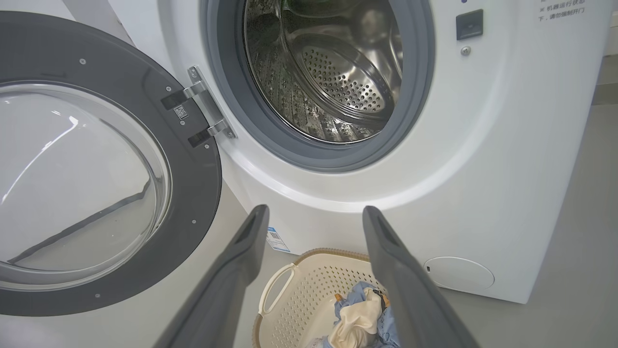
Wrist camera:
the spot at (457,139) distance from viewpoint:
268 mm
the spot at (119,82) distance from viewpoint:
324 mm
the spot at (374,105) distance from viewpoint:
604 mm
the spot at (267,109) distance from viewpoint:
430 mm
